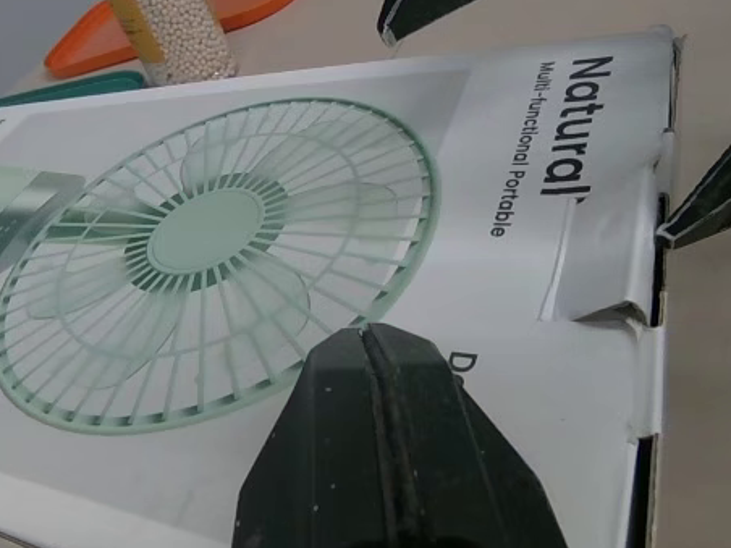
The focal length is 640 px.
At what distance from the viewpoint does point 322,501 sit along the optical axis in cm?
6.1

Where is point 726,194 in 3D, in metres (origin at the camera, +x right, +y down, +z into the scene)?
(0.060, -0.013, 0.109)

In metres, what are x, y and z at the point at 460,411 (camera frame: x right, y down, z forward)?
(0.011, 0.016, 0.077)

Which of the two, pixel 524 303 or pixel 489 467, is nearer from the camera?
pixel 489 467

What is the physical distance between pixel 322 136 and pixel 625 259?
0.087 meters

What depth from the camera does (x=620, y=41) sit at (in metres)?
0.161

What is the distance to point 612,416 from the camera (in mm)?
94

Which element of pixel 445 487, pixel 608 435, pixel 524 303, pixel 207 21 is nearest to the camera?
pixel 445 487

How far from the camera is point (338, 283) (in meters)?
0.127

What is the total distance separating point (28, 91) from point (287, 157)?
0.472 meters

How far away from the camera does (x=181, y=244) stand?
151 mm

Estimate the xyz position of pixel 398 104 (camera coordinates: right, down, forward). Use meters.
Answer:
(0.008, -0.044, 0.169)

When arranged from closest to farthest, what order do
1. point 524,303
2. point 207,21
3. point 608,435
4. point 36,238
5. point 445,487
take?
point 445,487
point 608,435
point 524,303
point 36,238
point 207,21

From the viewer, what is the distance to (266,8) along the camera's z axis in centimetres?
48.7

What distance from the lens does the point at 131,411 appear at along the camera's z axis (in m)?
0.116

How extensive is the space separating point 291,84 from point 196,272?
0.078 m

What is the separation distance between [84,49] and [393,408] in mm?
585

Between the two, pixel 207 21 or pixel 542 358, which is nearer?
pixel 542 358

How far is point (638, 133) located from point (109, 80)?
43.6 cm

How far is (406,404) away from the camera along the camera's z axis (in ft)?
0.250

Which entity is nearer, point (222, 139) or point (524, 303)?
point (524, 303)

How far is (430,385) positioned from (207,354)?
0.182 ft

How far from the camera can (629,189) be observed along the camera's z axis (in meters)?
0.123
